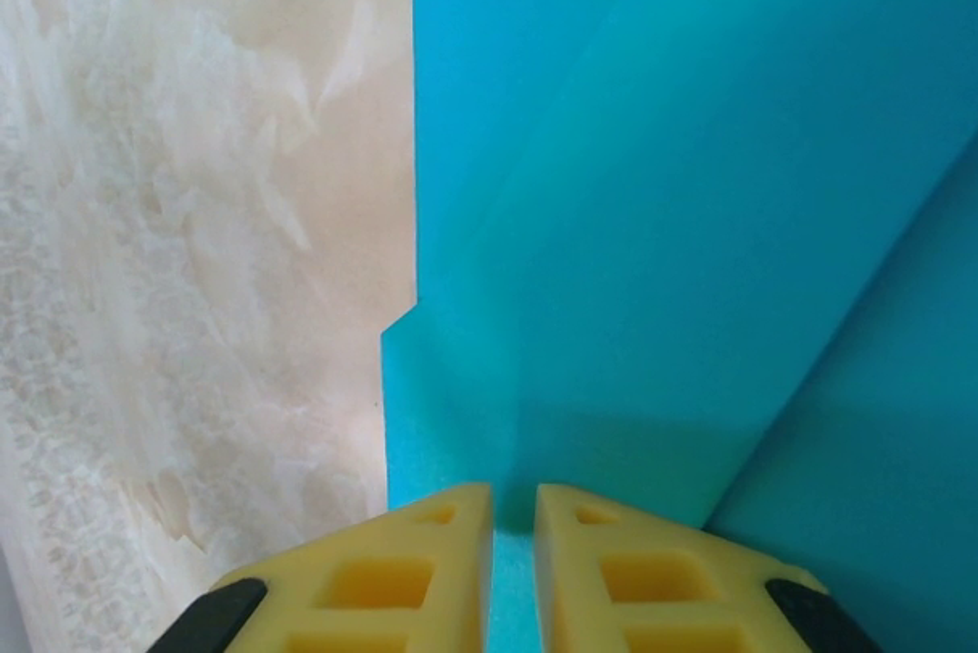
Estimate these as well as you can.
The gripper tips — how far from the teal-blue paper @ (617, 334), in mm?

About 35 millimetres from the teal-blue paper @ (617, 334).

